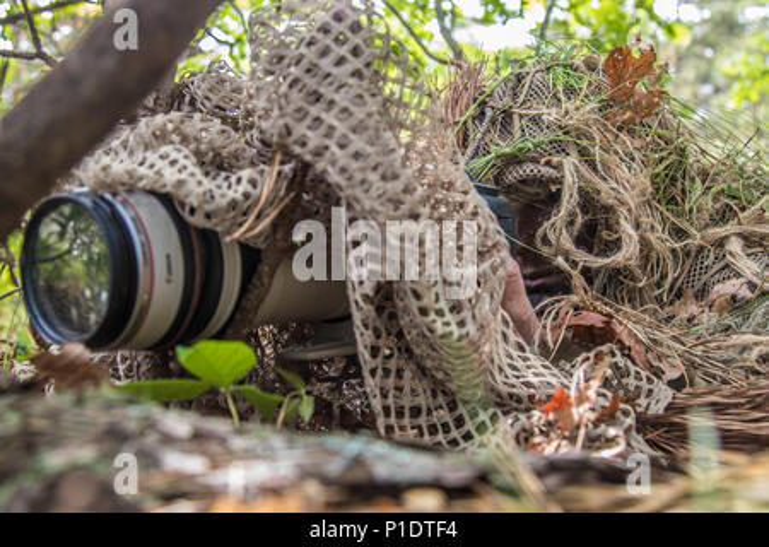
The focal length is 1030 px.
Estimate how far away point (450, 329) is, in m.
0.607
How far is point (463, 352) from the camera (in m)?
0.620
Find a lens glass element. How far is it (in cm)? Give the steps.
Location: (70, 270)
Edges: (65, 204), (76, 339)
Apparent span = √((76 − 65)² + (339 − 204)²) = 135 px
True span ≈ 7.8 cm
Distance = focal length × true span / apparent span = 1030 × 7.8 / 135 = 59.5 cm
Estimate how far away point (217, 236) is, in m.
0.627
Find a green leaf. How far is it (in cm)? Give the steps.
Location: (166, 390)
Edges: (115, 388), (209, 388)
Apparent span = 209 − 115 = 94 px
True span ≈ 5.2 cm
Distance = focal length × true span / apparent span = 1030 × 5.2 / 94 = 57.0 cm
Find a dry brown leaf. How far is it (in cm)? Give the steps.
Location: (629, 81)
Edges: (629, 47), (634, 122)
Apparent span = √((634 − 629)² + (122 − 47)²) = 75 px
True span ≈ 7.0 cm
Distance = focal length × true span / apparent span = 1030 × 7.0 / 75 = 96.1 cm
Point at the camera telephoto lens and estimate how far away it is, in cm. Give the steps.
Location: (129, 272)
Edges: (23, 260), (245, 286)
Apparent span = √((245 − 23)² + (286 − 260)²) = 224 px
True span ≈ 12.9 cm
Distance = focal length × true span / apparent span = 1030 × 12.9 / 224 = 59.3 cm
